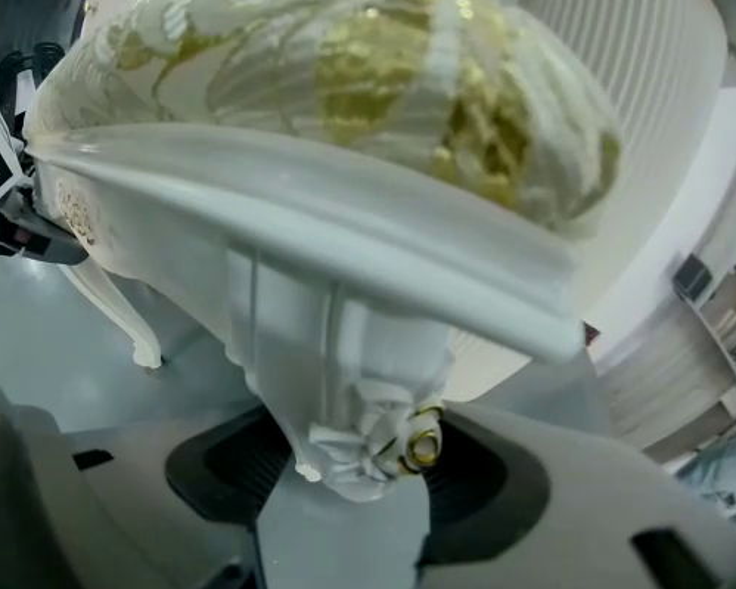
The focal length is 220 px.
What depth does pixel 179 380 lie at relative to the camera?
0.991 feet

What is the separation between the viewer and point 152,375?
28.5 cm

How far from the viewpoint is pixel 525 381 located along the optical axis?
1.525 feet

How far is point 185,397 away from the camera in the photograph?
288mm

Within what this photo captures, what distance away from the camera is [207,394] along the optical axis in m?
0.304

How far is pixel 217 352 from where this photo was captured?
35.8cm
